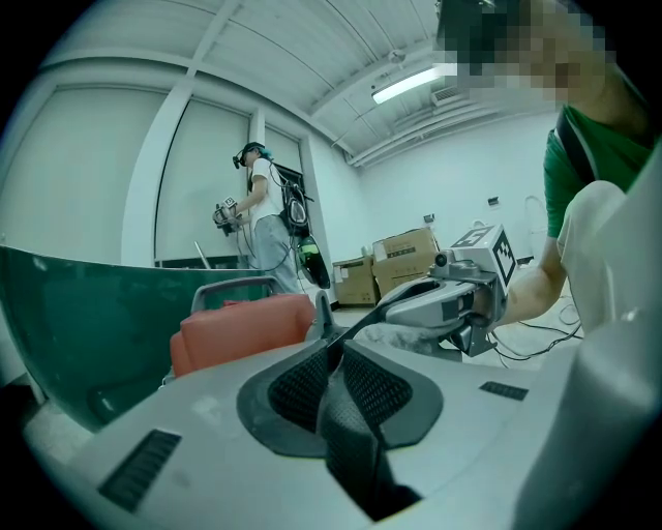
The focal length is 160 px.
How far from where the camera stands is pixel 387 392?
6.3 centimetres

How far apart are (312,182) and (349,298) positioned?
60.85 inches

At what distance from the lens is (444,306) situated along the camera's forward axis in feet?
0.429

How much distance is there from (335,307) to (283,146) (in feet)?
7.396

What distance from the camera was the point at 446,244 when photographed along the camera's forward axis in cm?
224.8

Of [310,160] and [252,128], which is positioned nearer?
[252,128]

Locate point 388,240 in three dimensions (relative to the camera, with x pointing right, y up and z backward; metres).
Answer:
(0.498, 0.218, -1.359)

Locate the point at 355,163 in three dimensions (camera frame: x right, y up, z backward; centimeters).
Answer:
(43.2, 200.4, -274.3)

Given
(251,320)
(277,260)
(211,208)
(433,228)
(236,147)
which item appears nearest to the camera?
(251,320)

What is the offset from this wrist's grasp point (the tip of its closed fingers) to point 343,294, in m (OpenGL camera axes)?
(0.110, -0.277, -1.601)

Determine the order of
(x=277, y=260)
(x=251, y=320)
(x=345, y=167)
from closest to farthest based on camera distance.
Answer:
(x=251, y=320) < (x=277, y=260) < (x=345, y=167)

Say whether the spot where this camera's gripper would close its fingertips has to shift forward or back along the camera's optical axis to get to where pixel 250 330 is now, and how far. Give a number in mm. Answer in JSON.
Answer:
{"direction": "forward", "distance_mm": 26}

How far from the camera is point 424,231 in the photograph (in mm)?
1160

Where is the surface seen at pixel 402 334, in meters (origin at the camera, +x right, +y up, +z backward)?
(0.062, -0.063, -0.127)

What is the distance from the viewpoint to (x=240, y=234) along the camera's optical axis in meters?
1.279

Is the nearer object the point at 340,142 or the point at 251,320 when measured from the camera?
the point at 251,320

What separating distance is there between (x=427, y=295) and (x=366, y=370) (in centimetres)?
10.6

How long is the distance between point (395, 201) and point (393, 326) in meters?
3.031

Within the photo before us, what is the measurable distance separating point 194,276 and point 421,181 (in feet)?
10.410

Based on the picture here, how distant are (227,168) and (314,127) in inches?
67.16

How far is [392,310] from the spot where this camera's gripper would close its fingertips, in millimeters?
60

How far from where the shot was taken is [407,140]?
211.1 centimetres

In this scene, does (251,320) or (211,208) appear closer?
(251,320)

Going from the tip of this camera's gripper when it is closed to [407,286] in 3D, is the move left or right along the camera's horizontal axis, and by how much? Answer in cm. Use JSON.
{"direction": "right", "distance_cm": 9.0}

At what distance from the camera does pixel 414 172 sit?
240.4 cm

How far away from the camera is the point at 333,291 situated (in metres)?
1.796

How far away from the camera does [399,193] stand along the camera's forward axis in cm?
260.8
